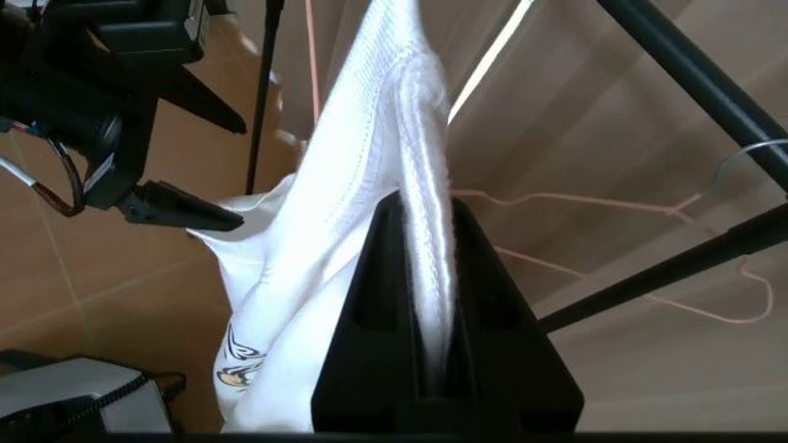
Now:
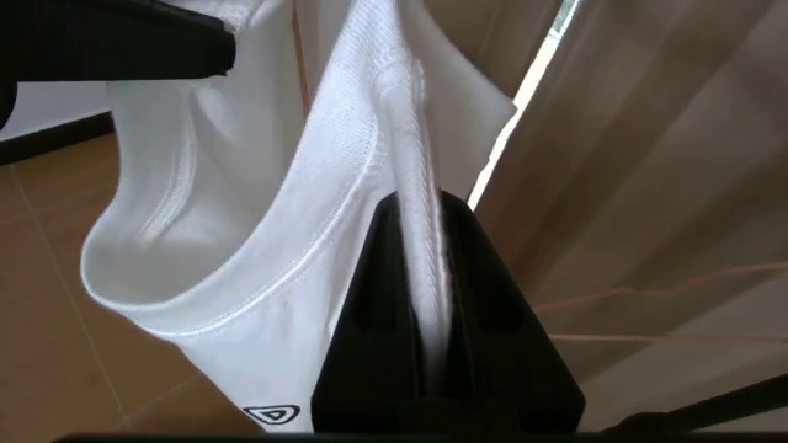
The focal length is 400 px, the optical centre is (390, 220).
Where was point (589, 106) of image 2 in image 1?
[535, 89]
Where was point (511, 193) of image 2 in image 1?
[463, 155]
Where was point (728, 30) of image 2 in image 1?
[642, 48]
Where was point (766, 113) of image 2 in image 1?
[656, 122]
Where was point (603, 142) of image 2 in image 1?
[541, 123]
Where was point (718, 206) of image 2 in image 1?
[614, 192]
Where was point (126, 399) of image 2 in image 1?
[82, 280]
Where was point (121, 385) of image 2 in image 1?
[79, 268]
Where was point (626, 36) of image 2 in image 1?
[572, 35]
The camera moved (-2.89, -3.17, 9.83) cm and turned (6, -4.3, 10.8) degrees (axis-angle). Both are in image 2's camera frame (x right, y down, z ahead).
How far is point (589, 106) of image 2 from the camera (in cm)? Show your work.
In image 1: (535, 89)
Lens distortion: small
Without the rotation = (535, 89) rotated by (-6, 4.3, -10.8) degrees = (541, 104)
Parallax in x = 541 − 589 = -48 px
Pixels from centre = 541 − 390 = 151 px
Depth = (focal length × move right − pixels from centre × move ahead) ÷ parallax = (400 × (-2.89) − 151 × 9.83) ÷ (-48) = (-1156 − 1484.33) ÷ (-48) = -2640.33 ÷ (-48) = 55.0 cm
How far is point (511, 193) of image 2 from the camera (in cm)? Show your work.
In image 1: (463, 155)
Lens distortion: small
Without the rotation = (463, 155) rotated by (-6, 4.3, -10.8) degrees = (483, 181)
Parallax in x = 483 − 511 = -28 px
Pixels from centre = 483 − 390 = 93 px
Depth = (focal length × move right − pixels from centre × move ahead) ÷ parallax = (400 × (-2.89) − 93 × 9.83) ÷ (-28) = (-1156 − 914.19) ÷ (-28) = -2070.19 ÷ (-28) = 73.9 cm
